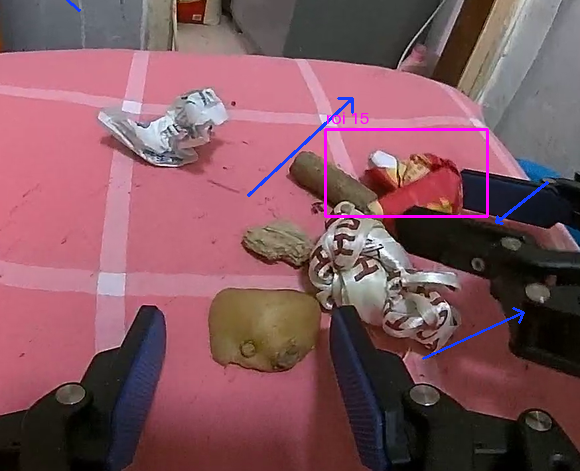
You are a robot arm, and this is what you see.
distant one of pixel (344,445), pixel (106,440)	Pixel (344,445).
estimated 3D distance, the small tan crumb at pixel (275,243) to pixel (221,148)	2.5 inches.
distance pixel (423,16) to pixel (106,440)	51.2 inches.
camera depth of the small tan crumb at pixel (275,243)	5.8 inches.
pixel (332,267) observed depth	5.3 inches.
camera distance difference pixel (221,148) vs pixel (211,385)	2.8 inches.
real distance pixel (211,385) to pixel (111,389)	1.5 inches.
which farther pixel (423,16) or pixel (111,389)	Pixel (423,16).
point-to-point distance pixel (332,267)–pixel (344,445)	2.3 inches.
